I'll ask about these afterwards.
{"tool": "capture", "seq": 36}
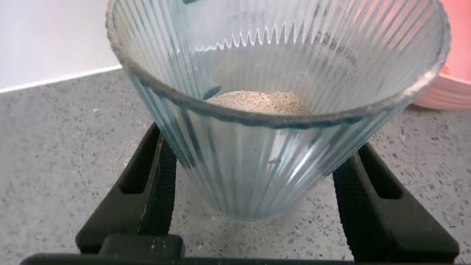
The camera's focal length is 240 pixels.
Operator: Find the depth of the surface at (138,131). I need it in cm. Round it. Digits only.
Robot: 26
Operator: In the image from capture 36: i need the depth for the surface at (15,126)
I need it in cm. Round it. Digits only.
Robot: 28
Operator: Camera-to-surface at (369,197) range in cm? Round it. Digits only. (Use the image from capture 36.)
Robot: 8
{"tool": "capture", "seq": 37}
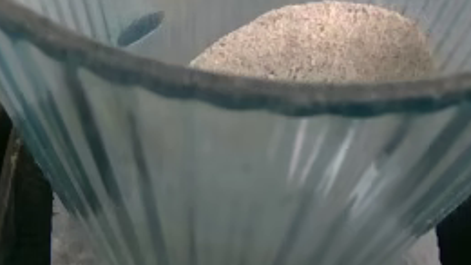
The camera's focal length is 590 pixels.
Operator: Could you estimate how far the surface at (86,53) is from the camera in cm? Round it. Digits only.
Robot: 5
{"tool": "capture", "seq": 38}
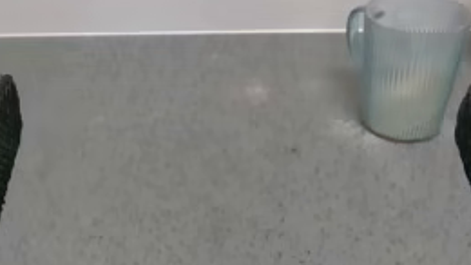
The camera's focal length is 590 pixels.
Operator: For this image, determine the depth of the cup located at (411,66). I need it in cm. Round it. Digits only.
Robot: 48
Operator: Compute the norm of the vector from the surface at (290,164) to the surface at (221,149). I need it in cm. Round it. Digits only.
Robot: 6
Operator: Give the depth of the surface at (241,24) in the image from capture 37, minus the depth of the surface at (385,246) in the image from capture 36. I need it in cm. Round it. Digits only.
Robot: 8
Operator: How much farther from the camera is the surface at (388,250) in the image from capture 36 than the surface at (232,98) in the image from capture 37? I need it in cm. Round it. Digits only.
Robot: 2
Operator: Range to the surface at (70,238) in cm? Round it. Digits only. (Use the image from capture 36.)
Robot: 21
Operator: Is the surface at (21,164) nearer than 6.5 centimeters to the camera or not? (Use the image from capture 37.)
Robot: No.
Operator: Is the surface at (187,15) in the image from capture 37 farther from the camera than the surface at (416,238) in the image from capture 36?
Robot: Yes.
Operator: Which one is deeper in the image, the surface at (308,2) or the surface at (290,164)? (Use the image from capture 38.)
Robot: surface at (308,2)
